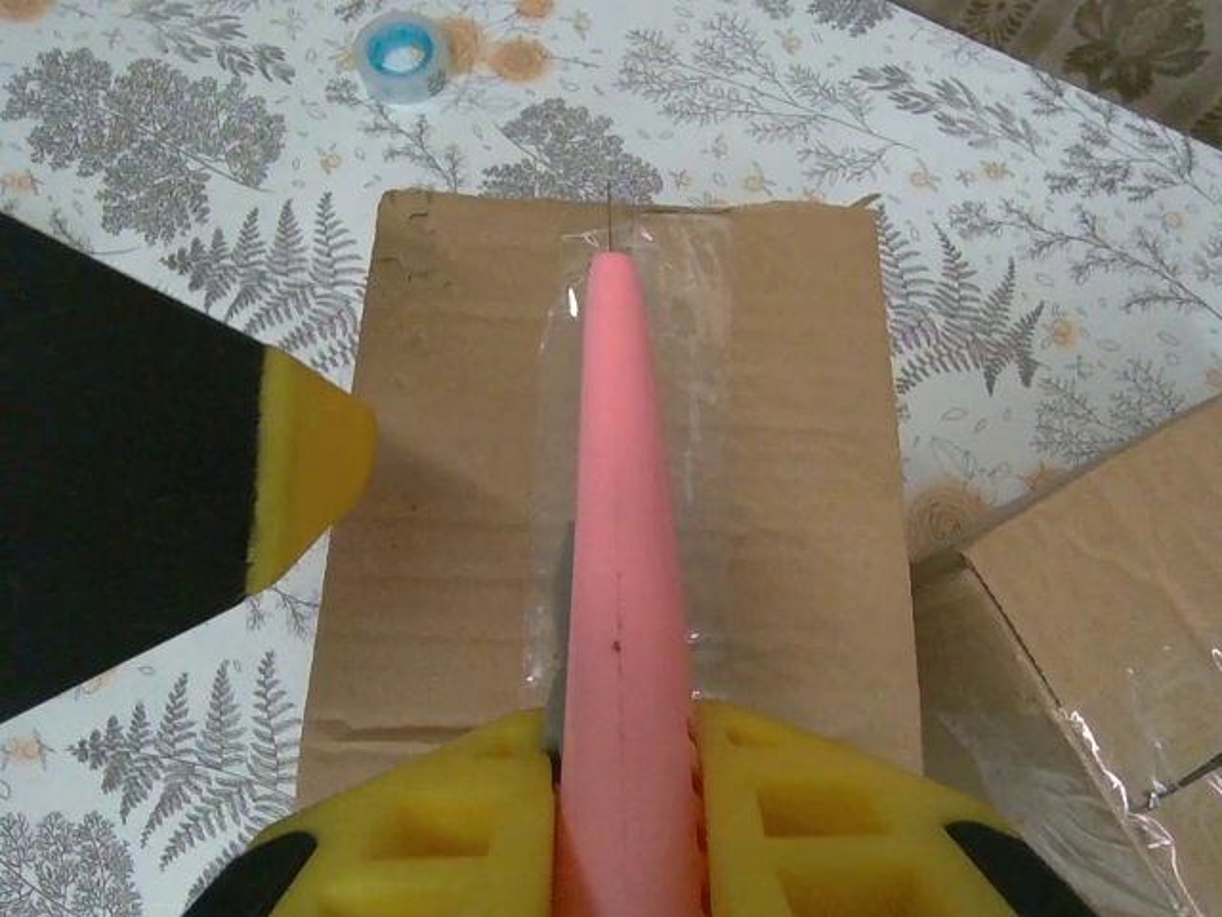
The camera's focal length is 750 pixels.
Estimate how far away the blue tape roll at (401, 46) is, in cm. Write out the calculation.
True span ≈ 4.8 cm
Edge pixels: (358, 59), (447, 59)
Span in pixels = 447 - 358 = 89 px
Depth = focal length × true span / span in pixels = 750 × 4.8 / 89 = 40.4 cm
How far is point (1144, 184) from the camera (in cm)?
39.9
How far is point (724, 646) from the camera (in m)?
0.170
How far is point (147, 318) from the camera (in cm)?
8.8
